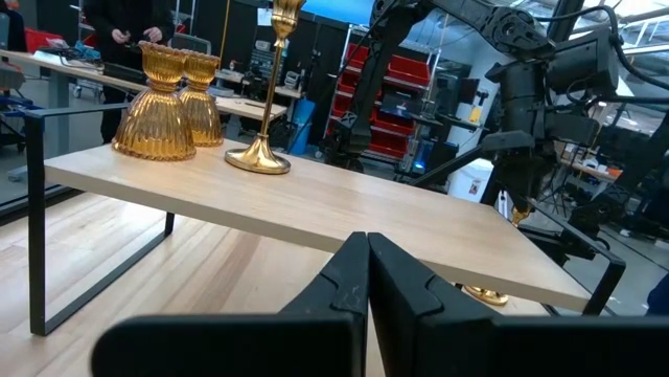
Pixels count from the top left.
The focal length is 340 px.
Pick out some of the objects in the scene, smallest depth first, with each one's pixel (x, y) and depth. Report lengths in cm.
- gold candlestick: [258, 157]; 33.6 cm
- red storage bin: [35, 39]; 225.6 cm

